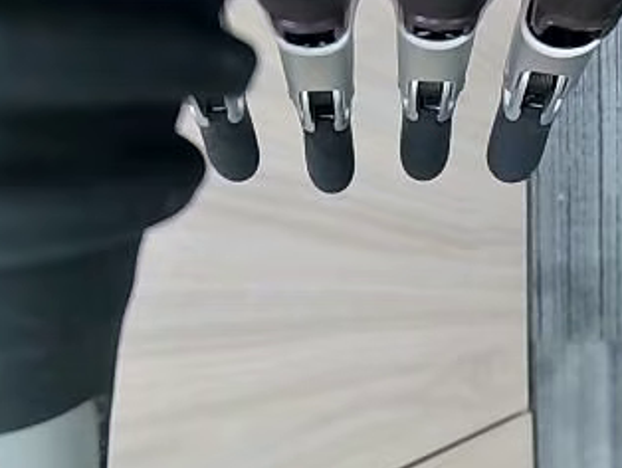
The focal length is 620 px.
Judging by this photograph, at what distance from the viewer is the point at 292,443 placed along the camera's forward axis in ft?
1.222

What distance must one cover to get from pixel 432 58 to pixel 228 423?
254 millimetres

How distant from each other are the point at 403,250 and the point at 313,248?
109mm

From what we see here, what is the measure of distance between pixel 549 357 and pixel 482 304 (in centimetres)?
14.4

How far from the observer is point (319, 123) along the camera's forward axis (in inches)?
6.19

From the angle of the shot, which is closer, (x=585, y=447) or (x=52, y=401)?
(x=52, y=401)

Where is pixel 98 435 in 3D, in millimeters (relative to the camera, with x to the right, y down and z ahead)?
(-23, 22, 66)

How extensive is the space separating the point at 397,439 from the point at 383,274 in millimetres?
124

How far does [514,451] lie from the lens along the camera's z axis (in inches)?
24.18

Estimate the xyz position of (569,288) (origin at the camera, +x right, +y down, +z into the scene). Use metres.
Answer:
(0.272, 0.059, 0.658)

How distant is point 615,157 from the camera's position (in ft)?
2.108

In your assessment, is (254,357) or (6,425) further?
(254,357)

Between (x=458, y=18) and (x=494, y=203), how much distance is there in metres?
0.505

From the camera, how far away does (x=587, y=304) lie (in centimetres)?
64.8

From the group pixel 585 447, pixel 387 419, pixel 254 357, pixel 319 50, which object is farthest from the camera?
pixel 585 447

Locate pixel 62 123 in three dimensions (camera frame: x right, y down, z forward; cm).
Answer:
(-1.9, -0.8, 5.0)

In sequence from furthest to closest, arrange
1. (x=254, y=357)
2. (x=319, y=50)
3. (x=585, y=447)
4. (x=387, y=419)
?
(x=585, y=447) > (x=387, y=419) > (x=254, y=357) > (x=319, y=50)

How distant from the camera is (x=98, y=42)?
0.162 feet

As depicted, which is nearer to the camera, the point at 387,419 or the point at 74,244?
the point at 74,244

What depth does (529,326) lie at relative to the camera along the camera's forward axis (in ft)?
2.173

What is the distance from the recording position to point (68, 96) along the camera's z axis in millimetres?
50

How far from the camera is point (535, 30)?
141mm

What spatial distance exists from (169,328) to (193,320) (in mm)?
14
